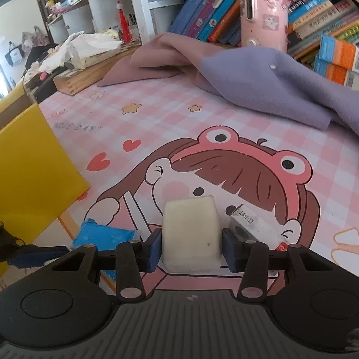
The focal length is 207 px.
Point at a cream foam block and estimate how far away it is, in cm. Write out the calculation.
Pixel: (189, 221)
Edge pixels: (191, 197), (191, 274)
Size in the image = 274 - 197 = 77 px
Real size ≈ 5.4 cm
Depth = focal length * real size / size in the image = 207 * 5.4 / 77 = 14.5 cm
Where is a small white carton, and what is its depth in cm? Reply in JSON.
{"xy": [255, 228], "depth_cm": 13.9}
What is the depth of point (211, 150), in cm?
23.6
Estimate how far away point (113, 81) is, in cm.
39.6
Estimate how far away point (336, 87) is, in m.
0.20
